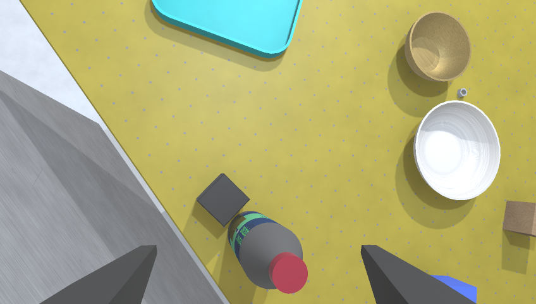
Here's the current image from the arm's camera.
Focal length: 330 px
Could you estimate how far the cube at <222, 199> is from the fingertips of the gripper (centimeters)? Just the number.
28.7

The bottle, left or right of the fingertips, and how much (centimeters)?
right: 0.6

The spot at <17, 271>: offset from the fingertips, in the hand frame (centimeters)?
left: 21.0, down: 11.7 and forward: 13.3

